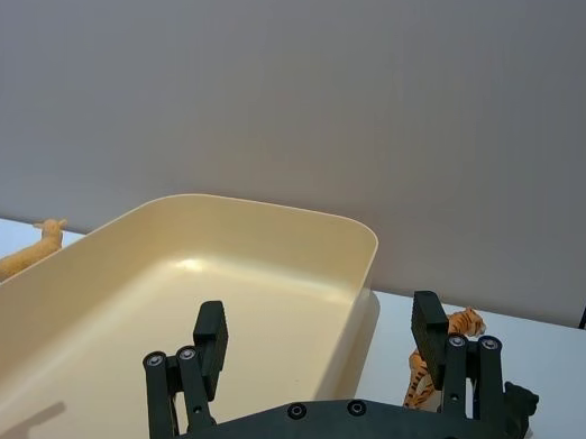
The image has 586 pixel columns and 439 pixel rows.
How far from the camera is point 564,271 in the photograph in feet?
1.276

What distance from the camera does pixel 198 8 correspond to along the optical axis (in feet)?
1.276

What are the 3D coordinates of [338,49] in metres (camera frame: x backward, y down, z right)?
(-0.366, -0.142, 0.038)

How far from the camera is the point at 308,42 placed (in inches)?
14.61

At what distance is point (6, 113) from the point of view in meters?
0.522

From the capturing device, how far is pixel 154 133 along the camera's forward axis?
1.544 ft

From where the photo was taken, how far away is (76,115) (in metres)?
0.492

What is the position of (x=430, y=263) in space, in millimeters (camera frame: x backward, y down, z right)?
(-431, 43, 136)

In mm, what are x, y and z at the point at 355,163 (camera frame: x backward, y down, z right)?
(-411, -52, 58)

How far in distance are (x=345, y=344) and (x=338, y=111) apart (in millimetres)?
200

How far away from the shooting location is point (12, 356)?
13.54 inches

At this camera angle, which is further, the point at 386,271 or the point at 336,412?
the point at 386,271

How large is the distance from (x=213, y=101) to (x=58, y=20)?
17.7cm

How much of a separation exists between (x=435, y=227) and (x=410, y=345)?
4.37 inches

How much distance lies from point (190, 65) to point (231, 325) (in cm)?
24.7

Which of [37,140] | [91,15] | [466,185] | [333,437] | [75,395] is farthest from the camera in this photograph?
[37,140]

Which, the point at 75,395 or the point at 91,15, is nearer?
the point at 75,395

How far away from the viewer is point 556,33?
312 millimetres

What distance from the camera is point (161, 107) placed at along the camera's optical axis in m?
0.453

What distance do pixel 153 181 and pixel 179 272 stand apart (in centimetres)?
10.8

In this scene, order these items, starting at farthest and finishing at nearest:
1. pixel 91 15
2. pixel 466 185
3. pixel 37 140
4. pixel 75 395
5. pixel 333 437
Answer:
1. pixel 37 140
2. pixel 91 15
3. pixel 466 185
4. pixel 75 395
5. pixel 333 437

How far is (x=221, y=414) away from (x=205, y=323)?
0.202 m
